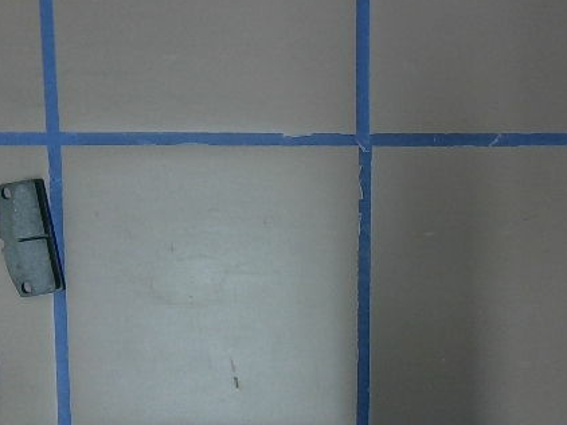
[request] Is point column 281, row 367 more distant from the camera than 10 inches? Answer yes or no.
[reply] Yes.
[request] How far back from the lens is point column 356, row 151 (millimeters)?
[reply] 487 millimeters.
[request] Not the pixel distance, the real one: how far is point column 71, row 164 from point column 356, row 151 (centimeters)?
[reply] 22.1 centimeters.
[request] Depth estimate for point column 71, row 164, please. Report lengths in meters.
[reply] 0.502 meters.
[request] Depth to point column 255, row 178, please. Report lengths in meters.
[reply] 0.493 meters.
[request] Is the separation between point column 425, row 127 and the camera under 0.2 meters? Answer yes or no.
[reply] No.
